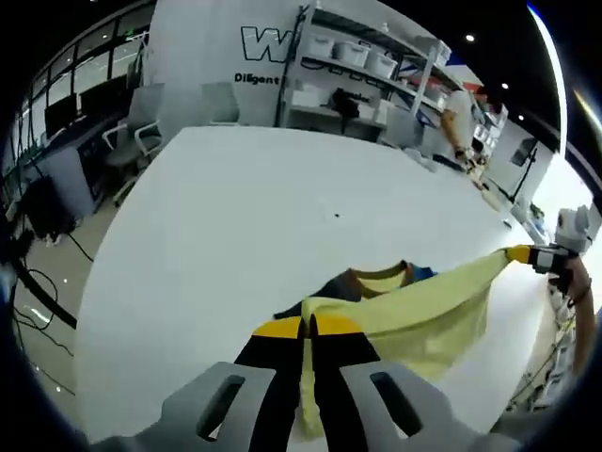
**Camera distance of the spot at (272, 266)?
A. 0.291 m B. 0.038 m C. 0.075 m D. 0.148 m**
A.

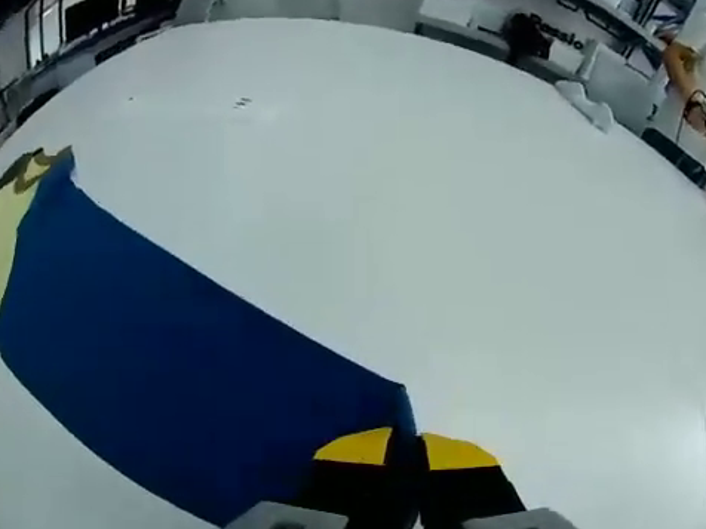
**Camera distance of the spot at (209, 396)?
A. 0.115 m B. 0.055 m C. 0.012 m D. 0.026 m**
A.

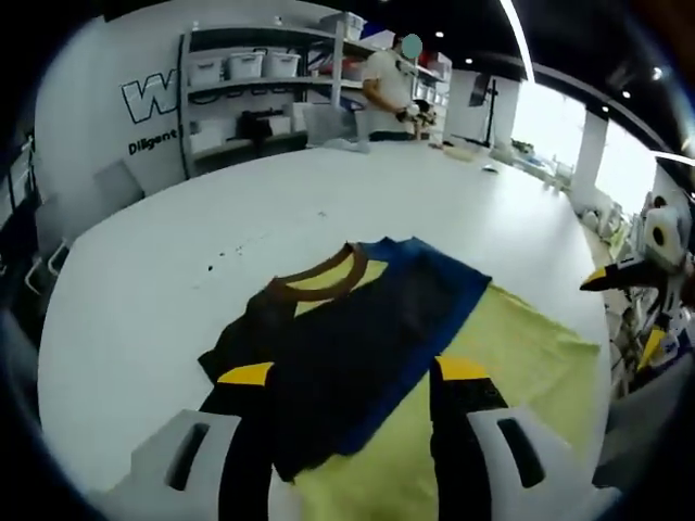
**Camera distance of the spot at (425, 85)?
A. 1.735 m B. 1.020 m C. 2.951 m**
C.

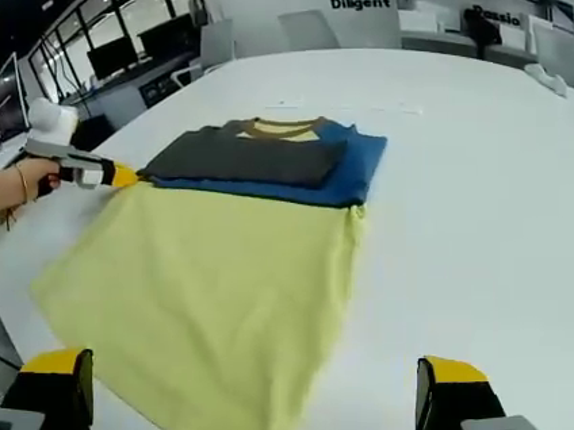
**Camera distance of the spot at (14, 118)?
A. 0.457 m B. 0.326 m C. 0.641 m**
A.

